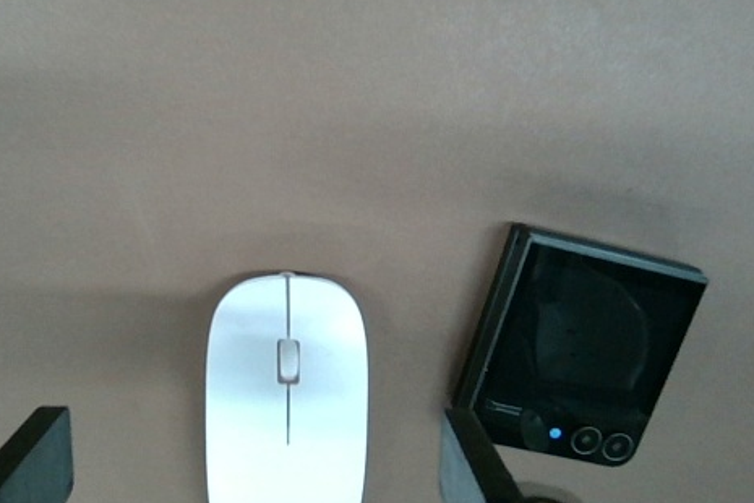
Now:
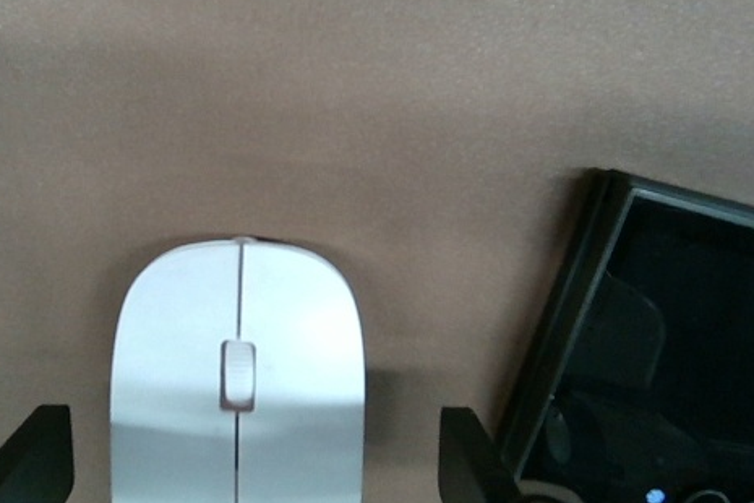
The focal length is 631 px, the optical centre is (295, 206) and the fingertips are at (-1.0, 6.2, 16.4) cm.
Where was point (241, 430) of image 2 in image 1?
[291, 395]
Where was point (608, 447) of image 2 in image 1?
[524, 400]
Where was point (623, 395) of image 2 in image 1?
[531, 366]
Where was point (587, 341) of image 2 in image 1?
[506, 334]
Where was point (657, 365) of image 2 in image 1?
[552, 348]
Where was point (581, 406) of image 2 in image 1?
[504, 374]
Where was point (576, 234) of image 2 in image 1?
[499, 266]
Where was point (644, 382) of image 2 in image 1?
[544, 357]
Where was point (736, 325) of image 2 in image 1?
[601, 321]
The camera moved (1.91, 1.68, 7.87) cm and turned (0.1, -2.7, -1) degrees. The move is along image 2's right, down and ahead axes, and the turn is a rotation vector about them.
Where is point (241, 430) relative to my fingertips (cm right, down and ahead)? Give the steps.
In image 1: (291, 395)
Lens distortion: small
With the camera's turn undone = (291, 395) rotated by (-0.1, 2.7, 1) degrees = (317, 396)
Shift in x = 317 - 241 = 76 px
Pixels from centre = 317 - 295 = 22 px
Depth = (focal length * move right - pixels from centre * move ahead) / shift = (631 * 1.91 - 22 * 7.87) / 76 = (1205.21 - 173.14) / 76 = 1032.07 / 76 = 13.6 cm
Right of the camera = (x - centre x) * depth / focal length = (241 - 295) * 13.6 / 631 = -1.2 cm
Down from the camera = (y - centre y) * depth / focal length = (430 - 206) * 13.6 / 631 = 4.8 cm
From the fingertips = (right, down, depth) - fingertips = (-1.2, 4.8, 13.6) - (-1.0, 6.2, 16.4) = (-0.2, -1.4, -2.8) cm
Between the fingers? maybe
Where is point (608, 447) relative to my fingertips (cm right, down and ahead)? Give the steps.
In image 1: (524, 400)
Lens distortion: small
With the camera's turn undone = (524, 400) rotated by (-0.1, 2.7, 1) degrees = (555, 409)
Shift in x = 555 - 608 = -53 px
Pixels from centre = 555 - 295 = 260 px
Depth = (focal length * move right - pixels from centre * move ahead) / shift = (631 * 1.91 - 260 * 7.87) / (-53) = (1205.21 - 2046.2) / (-53) = -840.99 / (-53) = 15.9 cm
Right of the camera = (x - centre x) * depth / focal length = (608 - 295) * 15.9 / 631 = 7.9 cm
Down from the camera = (y - centre y) * depth / focal length = (447 - 206) * 15.9 / 631 = 6.1 cm
From the fingertips = (right, down, depth) - fingertips = (7.9, 6.1, 15.9) - (-1.0, 6.2, 16.4) = (8.9, -0.1, -0.5) cm
Between the fingers? no
